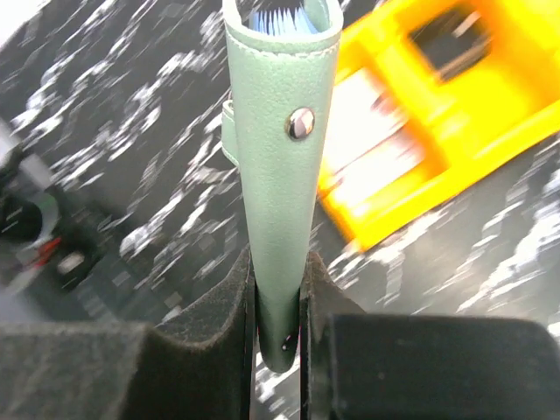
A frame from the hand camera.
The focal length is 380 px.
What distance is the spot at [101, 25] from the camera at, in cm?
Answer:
approximately 53.2 cm
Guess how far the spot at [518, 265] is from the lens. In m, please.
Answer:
approximately 0.347 m
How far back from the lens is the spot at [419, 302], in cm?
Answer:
approximately 36.3 cm
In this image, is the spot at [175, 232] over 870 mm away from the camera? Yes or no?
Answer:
no
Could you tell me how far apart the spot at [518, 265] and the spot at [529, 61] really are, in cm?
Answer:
approximately 19.3 cm
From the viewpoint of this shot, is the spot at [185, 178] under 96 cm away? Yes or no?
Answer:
yes
